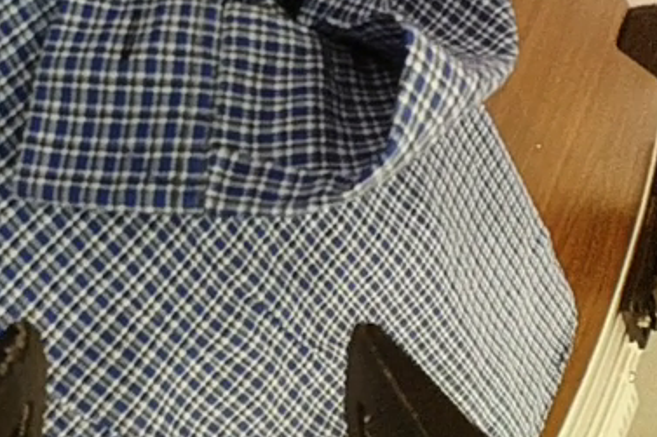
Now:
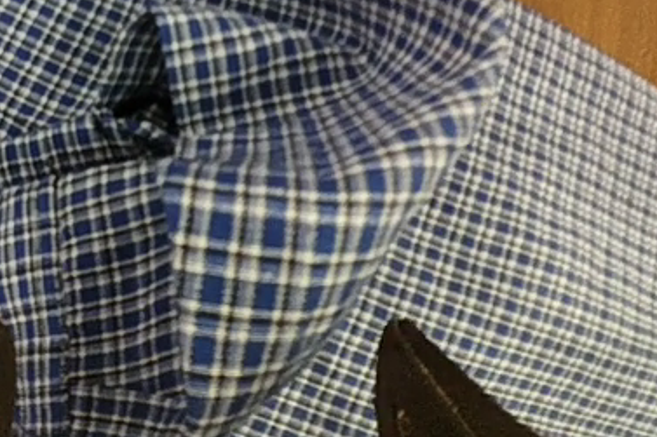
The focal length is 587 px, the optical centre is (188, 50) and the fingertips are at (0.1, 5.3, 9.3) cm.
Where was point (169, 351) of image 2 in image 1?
[301, 140]
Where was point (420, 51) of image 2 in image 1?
[456, 41]
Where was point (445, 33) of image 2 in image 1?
[477, 37]
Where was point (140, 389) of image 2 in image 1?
[273, 162]
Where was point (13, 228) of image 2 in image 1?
[177, 21]
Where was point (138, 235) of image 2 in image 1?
[281, 63]
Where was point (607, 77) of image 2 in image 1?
[491, 139]
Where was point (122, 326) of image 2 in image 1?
[259, 118]
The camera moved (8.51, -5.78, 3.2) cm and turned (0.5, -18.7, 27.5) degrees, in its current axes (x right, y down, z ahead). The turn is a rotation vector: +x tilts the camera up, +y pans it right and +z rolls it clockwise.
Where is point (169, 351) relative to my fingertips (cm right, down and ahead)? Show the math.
In image 1: (301, 140)
Lens distortion: large, but it has little effect on this depth
Corrected for the turn = (301, 140) rotated by (-0.5, 18.7, -27.5) degrees = (550, 37)
Disparity in x = 550 - 169 = 381 px
Pixels from centre = 550 - 188 = 362 px
Depth = (focal length · move right - pixels from centre · move ahead) / disparity = (587 · 8.51 - 362 · 3.2) / 381 = (4995.37 - 1158.4) / 381 = 3836.97 / 381 = 10.1 cm
Right of the camera ≈ -0.4 cm
Down from the camera ≈ 5.7 cm
From the fingertips = (right, down, depth) - fingertips = (-0.4, 5.7, 10.1) - (0.1, 5.3, 9.3) = (-0.5, 0.4, 0.8) cm
Between the fingers? maybe
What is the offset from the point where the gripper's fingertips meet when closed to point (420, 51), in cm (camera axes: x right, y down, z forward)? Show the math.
In image 1: (456, 41)
Lens distortion: too large to triangulate
Estimated depth ≈ 11.2 cm
Right of the camera ≈ 4.7 cm
Down from the camera ≈ 0.0 cm
From the fingertips = (right, down, depth) - fingertips = (4.7, 0.0, 11.2) - (0.1, 5.3, 9.3) = (4.6, -5.3, 1.9) cm
Between the fingers? no
